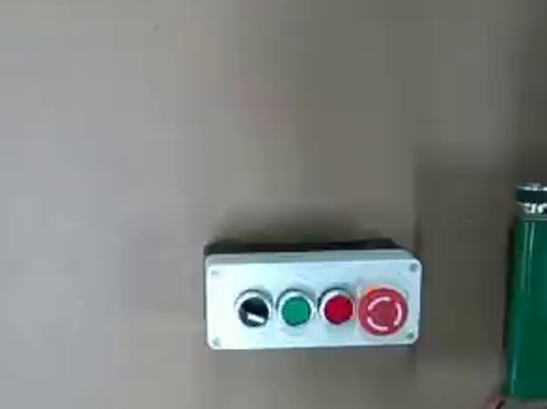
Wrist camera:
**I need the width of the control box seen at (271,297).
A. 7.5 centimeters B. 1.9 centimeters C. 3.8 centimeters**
A

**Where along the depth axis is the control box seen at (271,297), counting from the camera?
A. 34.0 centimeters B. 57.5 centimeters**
B

